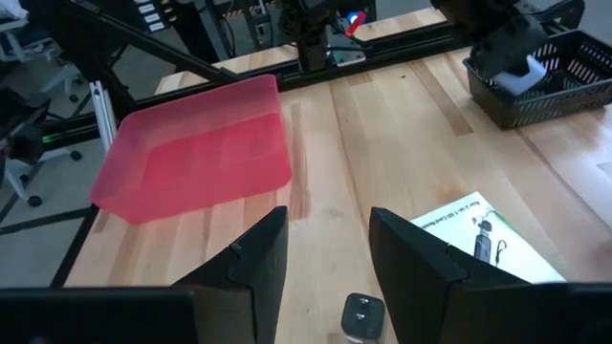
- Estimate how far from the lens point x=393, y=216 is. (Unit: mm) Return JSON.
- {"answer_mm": 98}
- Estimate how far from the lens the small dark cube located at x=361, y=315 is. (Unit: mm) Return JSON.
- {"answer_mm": 243}
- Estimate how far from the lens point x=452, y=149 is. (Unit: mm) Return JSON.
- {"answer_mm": 385}
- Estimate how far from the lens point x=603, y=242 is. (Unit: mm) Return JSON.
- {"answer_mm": 275}
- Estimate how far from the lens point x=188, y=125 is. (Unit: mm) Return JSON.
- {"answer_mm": 527}
